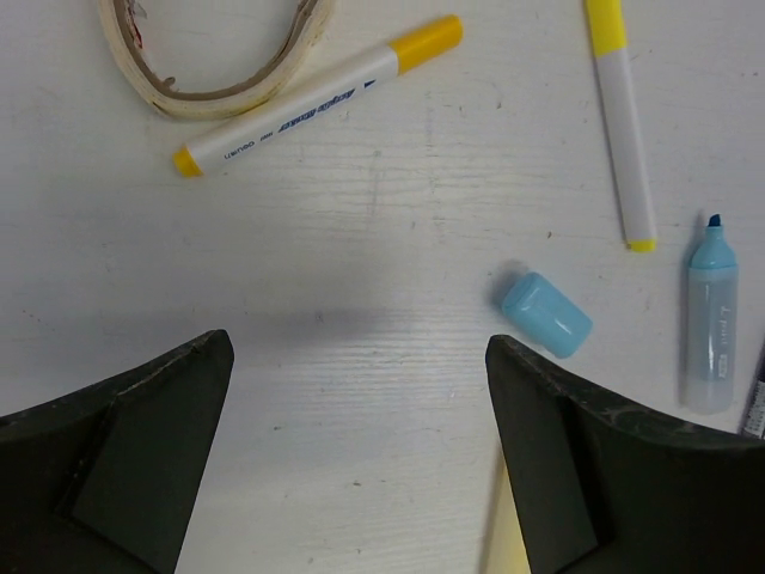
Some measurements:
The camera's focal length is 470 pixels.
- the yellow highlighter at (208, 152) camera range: 171 mm
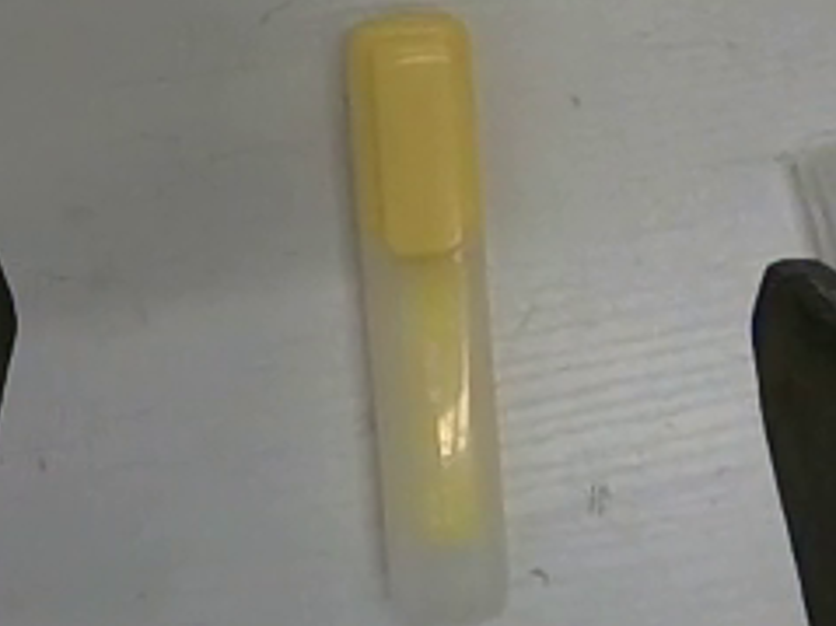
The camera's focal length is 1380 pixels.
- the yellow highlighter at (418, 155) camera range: 258 mm
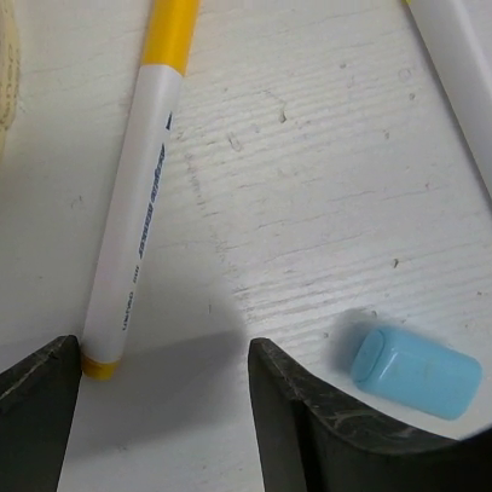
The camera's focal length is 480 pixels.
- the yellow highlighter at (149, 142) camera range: 138 mm
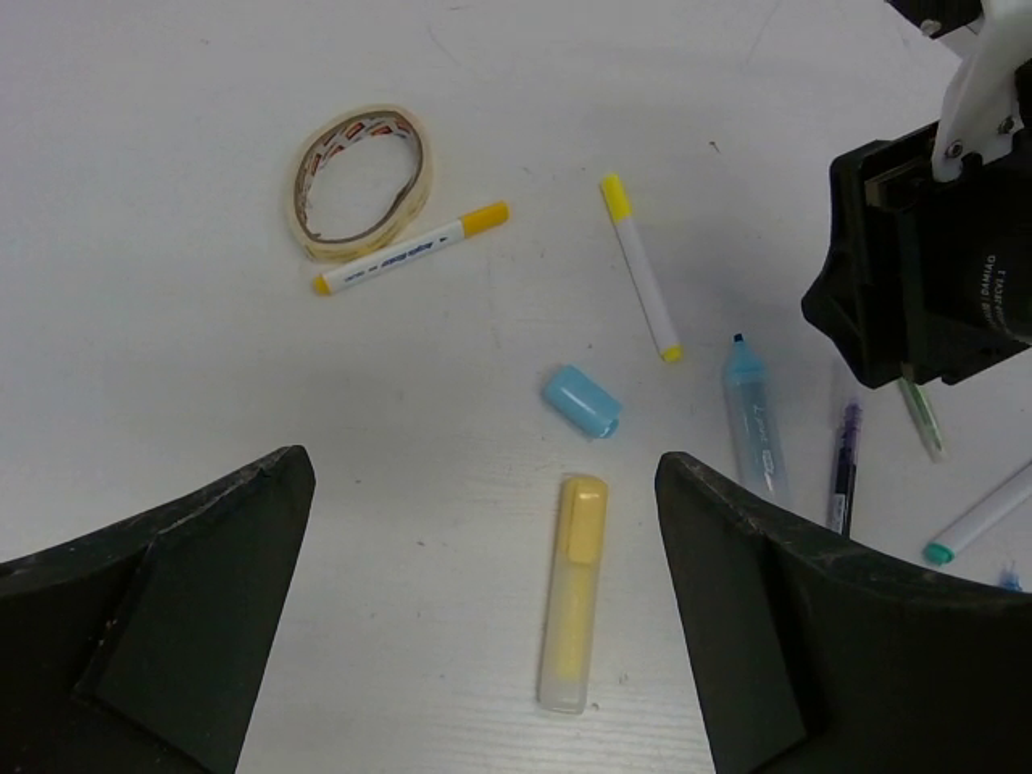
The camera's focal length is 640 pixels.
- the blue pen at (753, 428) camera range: 353 mm
